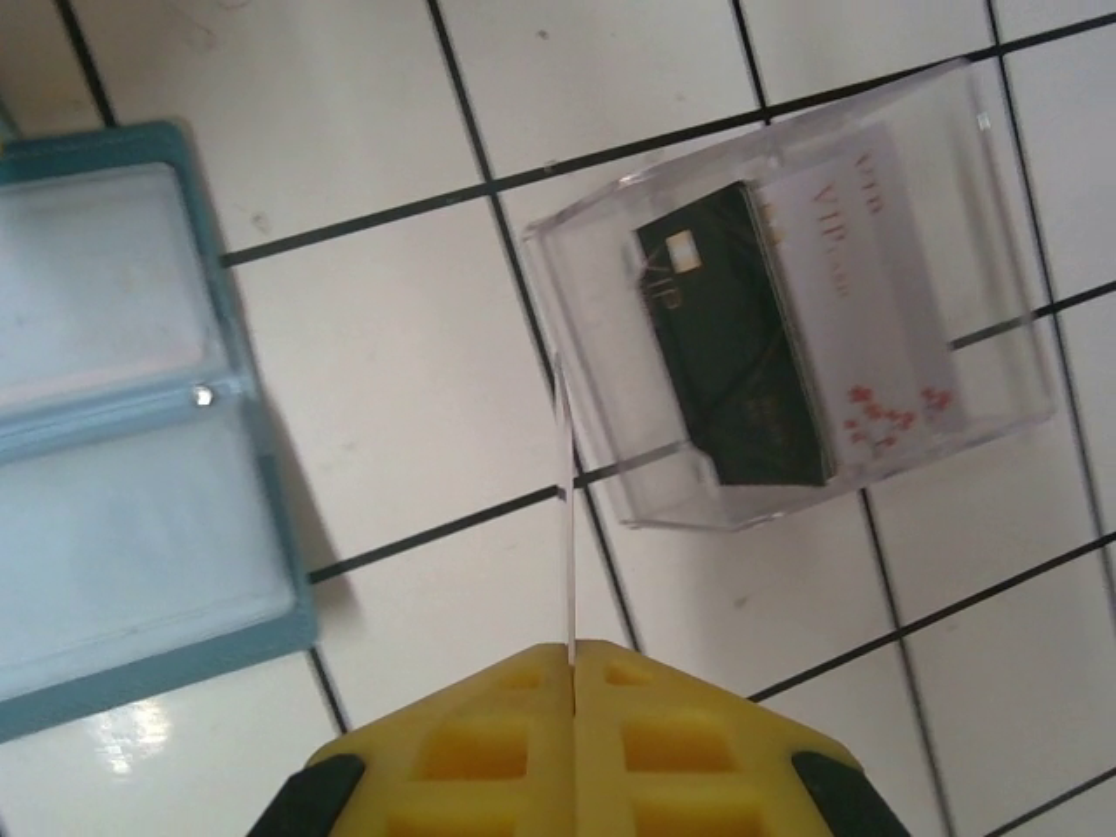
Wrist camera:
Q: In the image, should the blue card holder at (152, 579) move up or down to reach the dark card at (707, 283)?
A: up
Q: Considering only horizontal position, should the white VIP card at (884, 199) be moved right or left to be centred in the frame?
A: left
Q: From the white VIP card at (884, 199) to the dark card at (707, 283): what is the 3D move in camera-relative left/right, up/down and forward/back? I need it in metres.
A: left by 0.043 metres; down by 0.018 metres; forward by 0.020 metres
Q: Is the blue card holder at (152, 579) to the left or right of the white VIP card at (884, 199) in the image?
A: left
